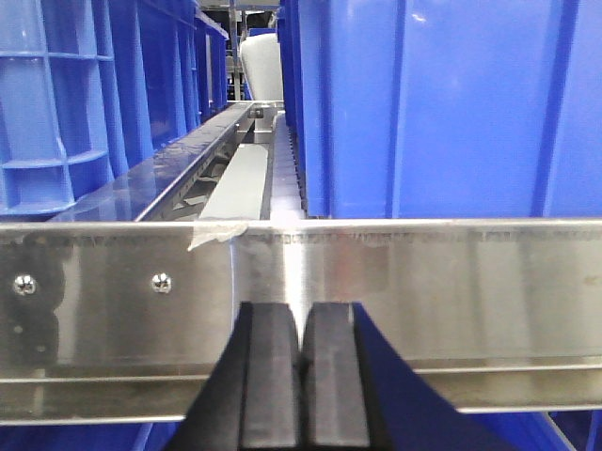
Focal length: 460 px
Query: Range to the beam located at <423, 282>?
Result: 19.9cm
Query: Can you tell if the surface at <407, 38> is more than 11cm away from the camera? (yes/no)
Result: yes
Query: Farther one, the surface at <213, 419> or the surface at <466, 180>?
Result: the surface at <466, 180>
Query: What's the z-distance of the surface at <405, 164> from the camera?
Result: 21.7cm
